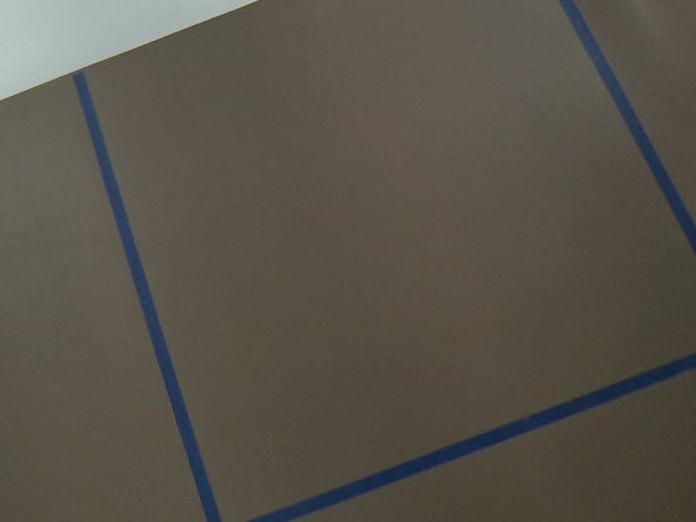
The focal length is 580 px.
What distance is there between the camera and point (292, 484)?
1.365ft

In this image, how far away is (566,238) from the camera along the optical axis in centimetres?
43.0

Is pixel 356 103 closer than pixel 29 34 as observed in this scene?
Yes

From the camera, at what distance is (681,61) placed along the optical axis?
44.7cm

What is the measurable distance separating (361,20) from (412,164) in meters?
0.13

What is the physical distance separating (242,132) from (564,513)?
0.37 meters

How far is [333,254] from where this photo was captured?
0.44 metres

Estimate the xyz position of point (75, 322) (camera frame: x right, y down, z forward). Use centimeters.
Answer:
(-21.2, 4.8, 45.0)

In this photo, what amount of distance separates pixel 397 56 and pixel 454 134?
3.21 inches

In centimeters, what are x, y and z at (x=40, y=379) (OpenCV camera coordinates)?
(-23.6, 9.1, 44.4)

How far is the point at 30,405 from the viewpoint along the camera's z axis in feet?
1.45

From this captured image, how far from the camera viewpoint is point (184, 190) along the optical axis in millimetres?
462

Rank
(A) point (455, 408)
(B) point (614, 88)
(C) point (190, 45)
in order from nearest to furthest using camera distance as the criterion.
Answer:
(A) point (455, 408) → (B) point (614, 88) → (C) point (190, 45)

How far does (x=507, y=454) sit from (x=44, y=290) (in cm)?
37.3

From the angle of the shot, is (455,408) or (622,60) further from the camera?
(622,60)

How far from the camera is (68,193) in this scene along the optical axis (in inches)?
18.50

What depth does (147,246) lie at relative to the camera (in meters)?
0.46

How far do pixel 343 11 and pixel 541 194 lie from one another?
0.726 feet

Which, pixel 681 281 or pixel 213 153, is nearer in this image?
pixel 681 281

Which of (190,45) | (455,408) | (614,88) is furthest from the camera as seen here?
(190,45)

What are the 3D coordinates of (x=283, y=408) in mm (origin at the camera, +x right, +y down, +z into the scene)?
(-47, 108, 426)

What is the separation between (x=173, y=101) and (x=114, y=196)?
0.09 metres

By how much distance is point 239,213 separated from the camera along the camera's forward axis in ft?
1.49
